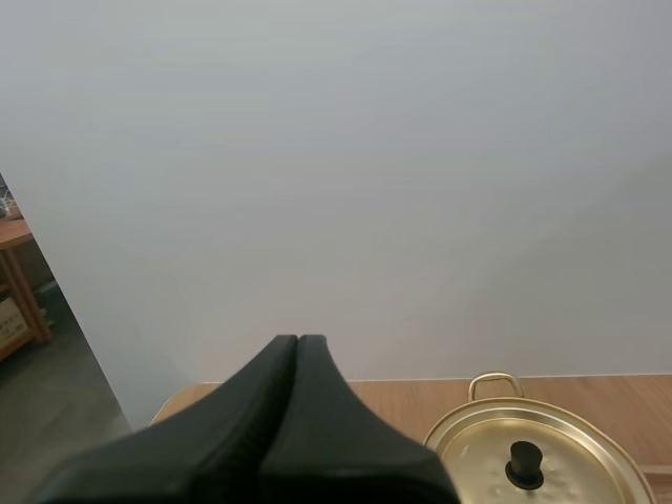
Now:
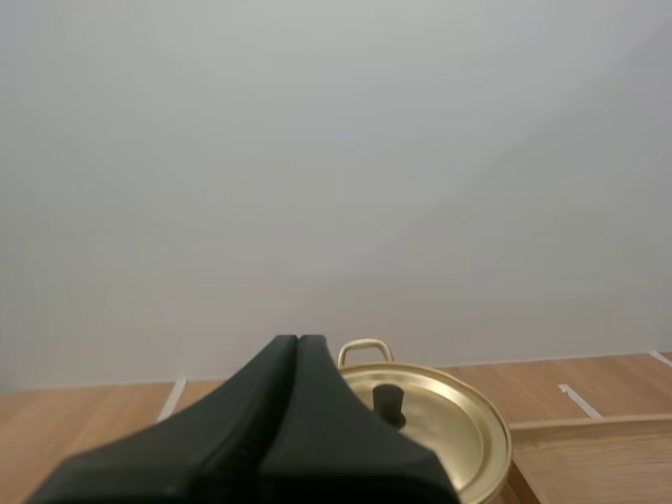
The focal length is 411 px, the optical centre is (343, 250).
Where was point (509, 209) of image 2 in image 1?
[655, 223]
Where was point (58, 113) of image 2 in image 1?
[199, 171]
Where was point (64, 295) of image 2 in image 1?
[219, 317]
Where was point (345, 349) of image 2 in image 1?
[475, 382]
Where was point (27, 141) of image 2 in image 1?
[178, 196]
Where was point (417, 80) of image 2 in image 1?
[547, 96]
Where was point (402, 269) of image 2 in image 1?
[527, 287]
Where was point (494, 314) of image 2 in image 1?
[629, 328]
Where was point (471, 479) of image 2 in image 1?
out of view
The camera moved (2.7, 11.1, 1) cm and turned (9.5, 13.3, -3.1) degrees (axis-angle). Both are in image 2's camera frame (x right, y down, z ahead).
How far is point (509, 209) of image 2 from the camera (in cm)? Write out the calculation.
Same point in image 1: (655, 223)
Lens distortion: small
Without the rotation = (655, 223) rotated by (-9.5, -13.3, 3.1) degrees = (525, 303)
Shift in y = 303 - 209 = 94 px
Pixels from centre = 303 - 250 = 53 px
Depth = (focal length · move down - pixels from centre · move ahead) / shift = (411 · 11.1 - 53 · 1) / 94 = (4562.1 - 53) / 94 = 4509.1 / 94 = 48.0 cm
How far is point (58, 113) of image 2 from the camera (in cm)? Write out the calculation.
Same point in image 1: (199, 171)
Lens distortion: small
Without the rotation = (199, 171) rotated by (-9.5, -13.3, 3.1) degrees = (88, 224)
Shift in y = 224 - 113 = 111 px
Pixels from centre = 224 - 250 = -26 px
Depth = (focal length · move down - pixels from centre · move ahead) / shift = (411 · 11.1 - (-26) · 1) / 111 = (4562.1 - (-26)) / 111 = 4588.1 / 111 = 41.3 cm
